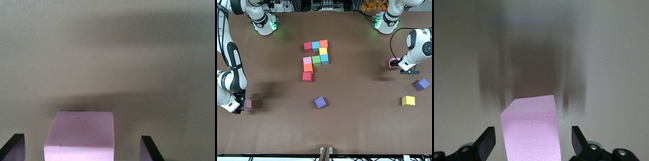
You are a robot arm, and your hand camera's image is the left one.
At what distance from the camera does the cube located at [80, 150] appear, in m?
0.177
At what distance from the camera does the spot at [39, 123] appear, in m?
0.234
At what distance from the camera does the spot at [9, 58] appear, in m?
0.202
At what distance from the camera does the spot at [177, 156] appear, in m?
0.255
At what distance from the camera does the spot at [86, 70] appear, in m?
0.209
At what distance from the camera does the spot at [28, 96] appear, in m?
0.220
